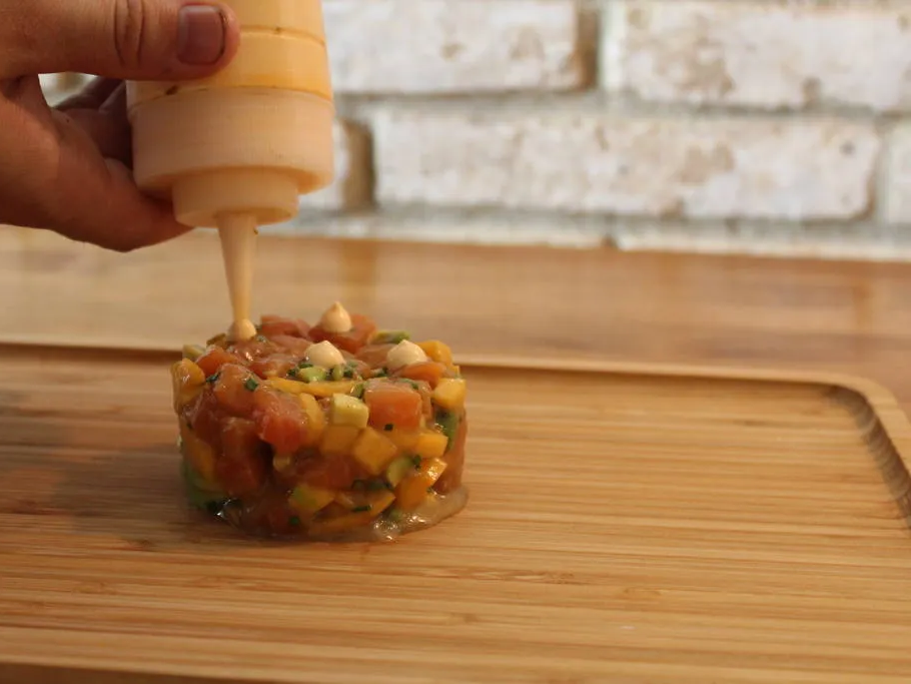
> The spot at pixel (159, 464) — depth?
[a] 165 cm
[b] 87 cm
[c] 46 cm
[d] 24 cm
[c] 46 cm
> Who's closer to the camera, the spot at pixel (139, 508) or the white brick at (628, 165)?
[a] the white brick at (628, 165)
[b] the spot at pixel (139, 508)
[b] the spot at pixel (139, 508)
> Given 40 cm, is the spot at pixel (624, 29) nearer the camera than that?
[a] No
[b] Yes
[a] No
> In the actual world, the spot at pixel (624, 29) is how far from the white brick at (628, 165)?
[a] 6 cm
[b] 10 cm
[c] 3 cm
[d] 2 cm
[a] 6 cm
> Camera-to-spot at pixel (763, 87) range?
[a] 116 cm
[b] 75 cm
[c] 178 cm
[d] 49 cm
[b] 75 cm
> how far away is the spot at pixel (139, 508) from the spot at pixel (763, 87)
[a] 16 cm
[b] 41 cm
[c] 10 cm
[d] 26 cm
[b] 41 cm
